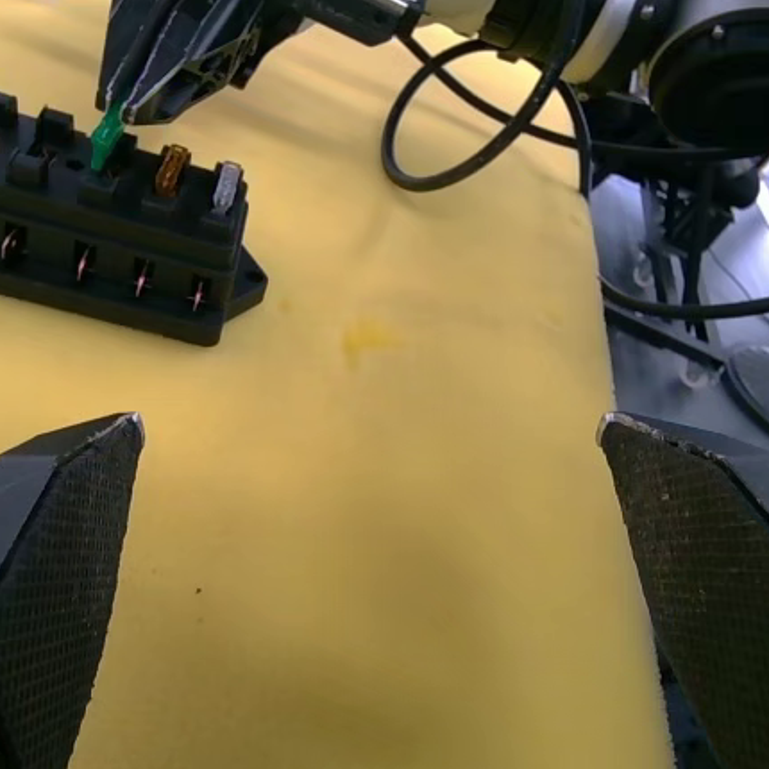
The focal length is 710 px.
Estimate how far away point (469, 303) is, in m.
0.254
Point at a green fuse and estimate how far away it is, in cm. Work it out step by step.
Position in the image: (104, 136)
Edge pixels: (91, 163), (120, 110)
Size in pixels = √((120 - 91)² + (163 - 110)²) = 60 px
Real size ≈ 1.6 cm
Distance from the camera = focal length × real size / size in pixels = 710 × 1.6 / 60 = 18.9 cm
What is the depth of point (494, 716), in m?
0.146
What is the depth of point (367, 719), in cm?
13.7
